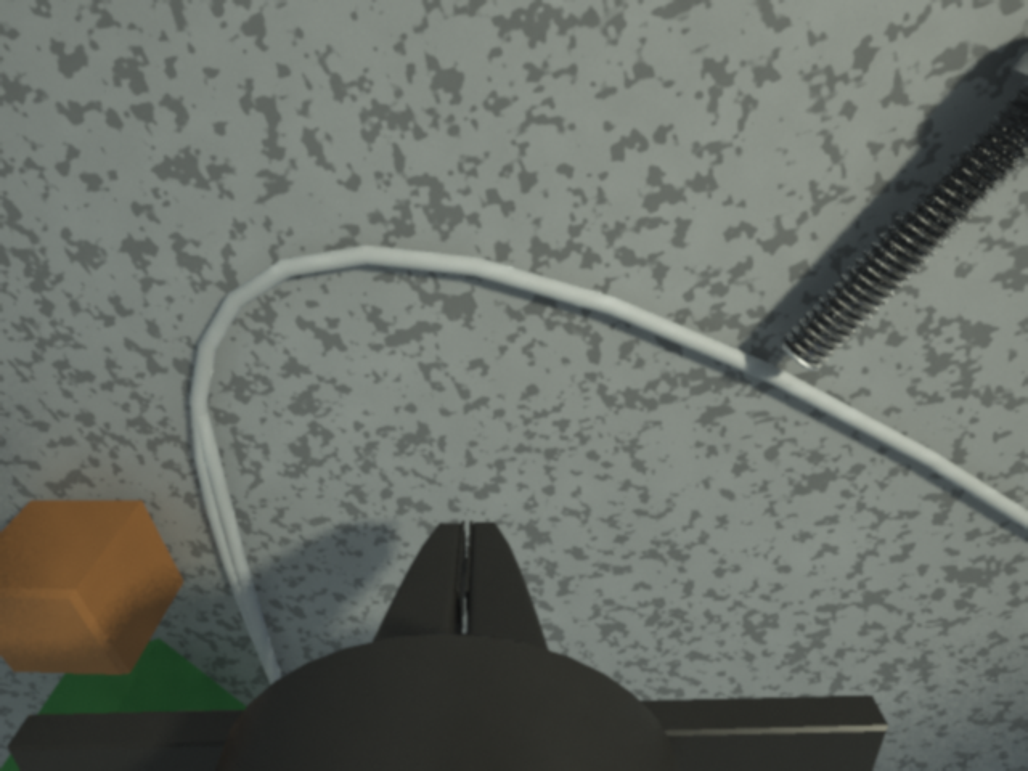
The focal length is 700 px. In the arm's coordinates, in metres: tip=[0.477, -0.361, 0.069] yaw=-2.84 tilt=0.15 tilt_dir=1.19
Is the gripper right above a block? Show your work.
Block: at (82, 587)
Going straight down, the gripper lands at: (484, 454)
Offset right in the image ≈ -0.096 m
Offset up in the image ≈ -0.022 m
Image right, in the arm's axes = (cos(yaw), sin(yaw)) = (cos(-2.84), sin(-2.84)) = (-0.955, -0.297)
Image up, in the arm's axes = (-sin(yaw), cos(yaw)) = (0.297, -0.955)
Move = offset right · image right + offset up · image up = -0.096 · (-0.955, -0.297) + (-0.022) · (0.297, -0.955) = (0.085, 0.050) m
Target = tip + move = (0.477, -0.361) + (0.085, 0.050) = (0.562, -0.311) m
Length of the move = √(0.085² + 0.050²) = 0.099 m
Lined up (within 0.02 m)? 0.099 ≥ 0.02, so no
